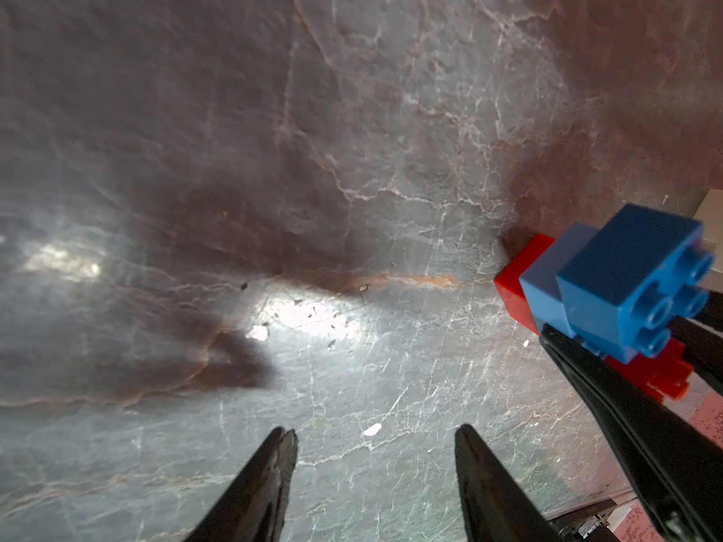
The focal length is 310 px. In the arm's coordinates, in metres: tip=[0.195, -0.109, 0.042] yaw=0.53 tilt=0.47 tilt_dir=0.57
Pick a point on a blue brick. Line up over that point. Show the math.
Blue brick: at (626, 281)
Going straight down, the gripper lands at: (336, 372)
Error right in the image: about 0.066 m
Error up in the image: about 0.049 m
Image right, in the arm's axes = (cos(yaw), sin(yaw)) = (cos(0.53), sin(0.53)) = (0.863, 0.506)
Image up, in the arm's axes = (-sin(yaw), cos(yaw)) = (-0.506, 0.863)
Move = error right * image right + error up * image up = 0.066 * (0.863, 0.506) + 0.049 * (-0.506, 0.863) = (0.032, 0.076) m
Target = tip + move = (0.195, -0.109) + (0.032, 0.076) = (0.227, -0.033) m
Distance to move = sqrt(0.032^2 + 0.076^2) = 0.082 m
Lined up before the move (within 0.02 m)? 0.082 >= 0.02, so no
